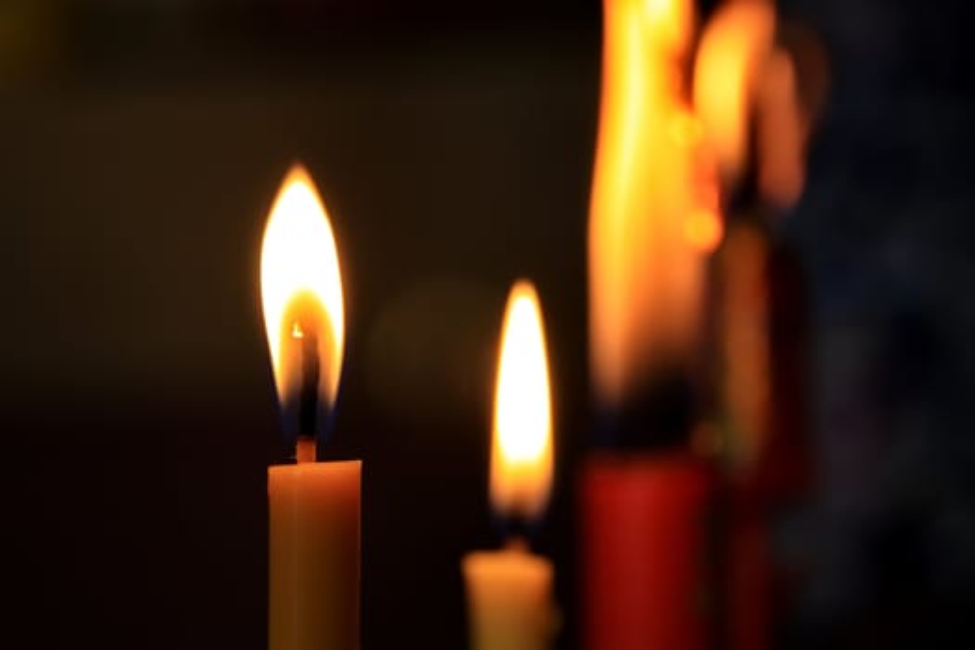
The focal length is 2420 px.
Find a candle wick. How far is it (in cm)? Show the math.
Pixel: (307, 394)
Endpoints: (307, 461), (309, 327)
Size in pixels = √((309 − 307)² + (461 − 327)²) = 134 px
True size ≈ 1.7 cm
Depth = focal length × true size ÷ size in pixels = 2420 × 1.7 ÷ 134 = 30.7 cm
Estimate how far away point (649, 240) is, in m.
0.378
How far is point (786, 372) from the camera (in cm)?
36.6
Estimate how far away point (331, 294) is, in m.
0.331
